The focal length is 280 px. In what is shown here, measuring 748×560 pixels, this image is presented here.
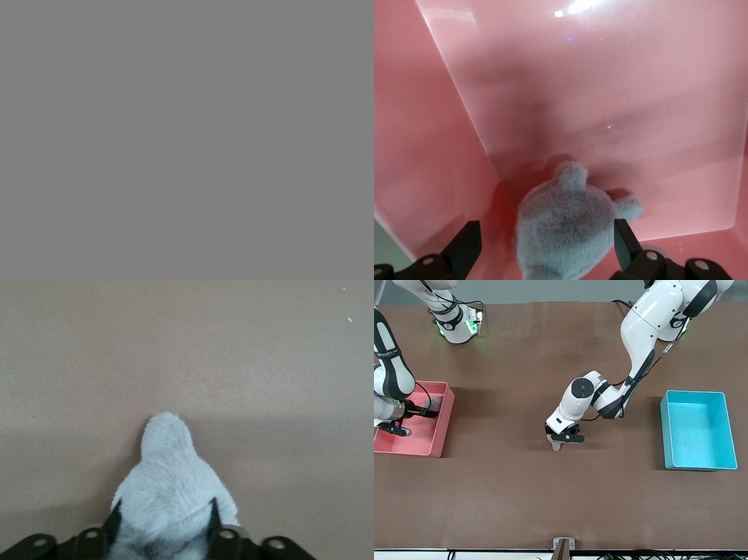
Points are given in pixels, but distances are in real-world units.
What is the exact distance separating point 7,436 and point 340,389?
23.4 cm

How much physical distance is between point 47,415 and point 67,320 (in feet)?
0.194

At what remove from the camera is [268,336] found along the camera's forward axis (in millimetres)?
201

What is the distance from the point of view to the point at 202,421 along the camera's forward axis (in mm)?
190

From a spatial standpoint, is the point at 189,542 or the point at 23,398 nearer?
the point at 189,542

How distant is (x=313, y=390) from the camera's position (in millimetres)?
211

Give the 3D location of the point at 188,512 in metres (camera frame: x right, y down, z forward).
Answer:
(0.001, 0.045, 0.136)

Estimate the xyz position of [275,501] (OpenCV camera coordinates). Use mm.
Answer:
(65, 60, 205)

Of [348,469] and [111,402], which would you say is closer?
[111,402]

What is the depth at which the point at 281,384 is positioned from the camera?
20.5cm

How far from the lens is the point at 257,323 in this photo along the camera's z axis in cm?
19.9

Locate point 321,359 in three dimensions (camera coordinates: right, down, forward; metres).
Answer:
(0.103, -0.046, 0.213)

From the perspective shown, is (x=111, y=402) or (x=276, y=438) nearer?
(x=111, y=402)

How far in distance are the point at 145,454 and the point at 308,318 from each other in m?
0.158

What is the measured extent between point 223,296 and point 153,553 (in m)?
0.166

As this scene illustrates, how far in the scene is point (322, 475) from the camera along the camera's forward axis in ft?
0.703

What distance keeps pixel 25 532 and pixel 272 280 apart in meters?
0.234

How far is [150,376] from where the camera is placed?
181mm

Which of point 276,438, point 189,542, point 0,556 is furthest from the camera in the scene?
point 276,438

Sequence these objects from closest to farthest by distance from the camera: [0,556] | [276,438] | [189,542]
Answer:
1. [0,556]
2. [189,542]
3. [276,438]

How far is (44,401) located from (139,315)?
3.14 inches

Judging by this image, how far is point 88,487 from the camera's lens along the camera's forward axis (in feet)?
0.567

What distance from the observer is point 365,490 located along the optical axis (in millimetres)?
225
